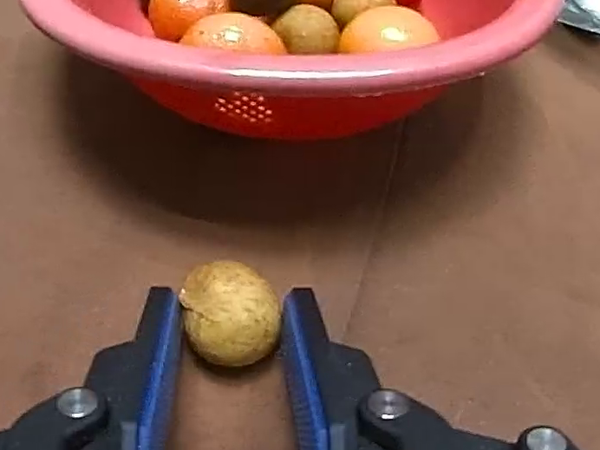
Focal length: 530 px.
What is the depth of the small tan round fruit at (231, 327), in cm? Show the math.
True size ≈ 2.6 cm
Edges: (231, 261), (231, 369)
Size in pixels = 369 − 261 = 108 px
Distance = focal length × true size ÷ size in pixels = 530 × 2.6 ÷ 108 = 12.8 cm
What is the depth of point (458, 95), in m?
0.193
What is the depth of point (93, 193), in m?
0.172
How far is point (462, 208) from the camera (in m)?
0.159
